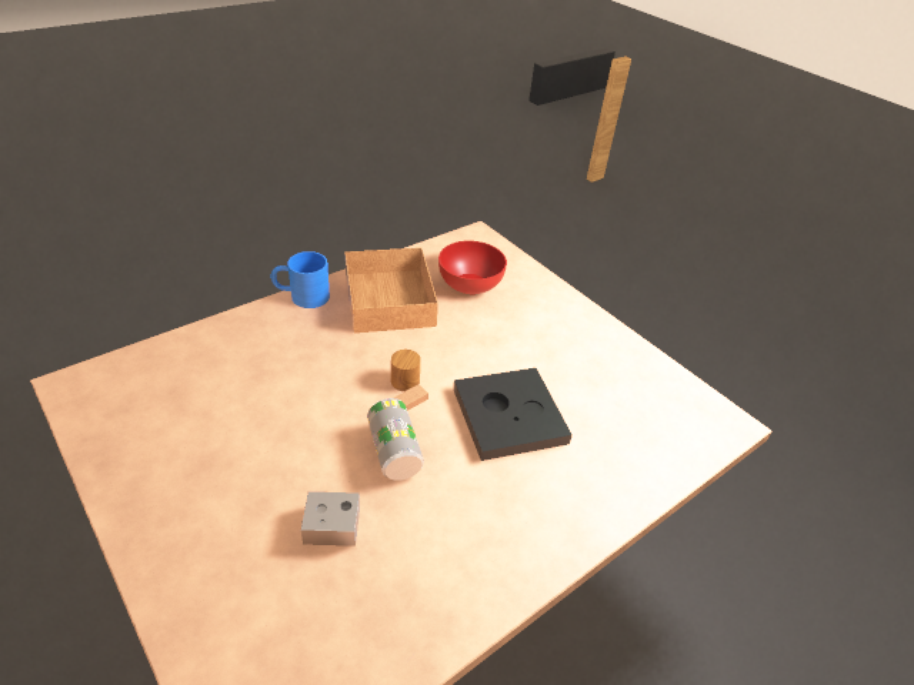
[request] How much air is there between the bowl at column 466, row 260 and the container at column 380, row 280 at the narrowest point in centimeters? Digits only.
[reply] 2.5
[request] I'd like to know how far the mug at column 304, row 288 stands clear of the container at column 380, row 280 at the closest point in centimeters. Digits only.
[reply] 3.9
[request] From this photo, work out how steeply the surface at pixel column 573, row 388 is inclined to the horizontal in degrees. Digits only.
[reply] 0
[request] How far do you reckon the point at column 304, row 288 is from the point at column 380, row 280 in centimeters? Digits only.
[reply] 18.1
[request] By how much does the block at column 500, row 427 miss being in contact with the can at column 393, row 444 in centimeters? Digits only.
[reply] 9.9
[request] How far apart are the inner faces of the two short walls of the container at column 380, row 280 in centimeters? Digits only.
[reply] 19.0
